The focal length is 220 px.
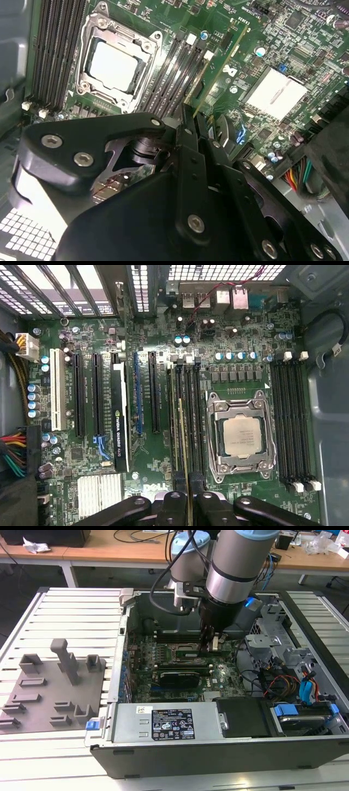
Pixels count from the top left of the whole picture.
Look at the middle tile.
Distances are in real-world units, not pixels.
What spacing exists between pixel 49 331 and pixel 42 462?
14.4 cm

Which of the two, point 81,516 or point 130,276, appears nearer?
point 130,276

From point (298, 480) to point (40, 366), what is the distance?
0.313 m

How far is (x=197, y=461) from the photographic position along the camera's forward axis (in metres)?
0.242

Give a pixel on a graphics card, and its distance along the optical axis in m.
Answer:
[120, 418], 0.171 m

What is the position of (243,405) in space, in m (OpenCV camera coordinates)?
(0.079, 0.008, 0.247)

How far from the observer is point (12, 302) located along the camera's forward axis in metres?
0.202

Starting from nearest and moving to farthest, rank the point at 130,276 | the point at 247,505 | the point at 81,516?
the point at 247,505 → the point at 130,276 → the point at 81,516

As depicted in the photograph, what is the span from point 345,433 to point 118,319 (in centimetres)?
27.1

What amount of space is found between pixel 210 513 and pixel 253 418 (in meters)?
0.172

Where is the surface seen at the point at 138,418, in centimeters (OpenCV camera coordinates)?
(-3.8, 2.2, 23.3)

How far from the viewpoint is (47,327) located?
23.9 centimetres

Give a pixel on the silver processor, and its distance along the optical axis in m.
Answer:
[241, 436], 0.242 m

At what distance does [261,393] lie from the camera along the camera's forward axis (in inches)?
9.96

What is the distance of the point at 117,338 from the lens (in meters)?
0.245

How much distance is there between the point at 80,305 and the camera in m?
0.218

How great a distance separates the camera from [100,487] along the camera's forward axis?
224 millimetres

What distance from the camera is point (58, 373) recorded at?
22.2 cm

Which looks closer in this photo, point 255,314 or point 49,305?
point 49,305
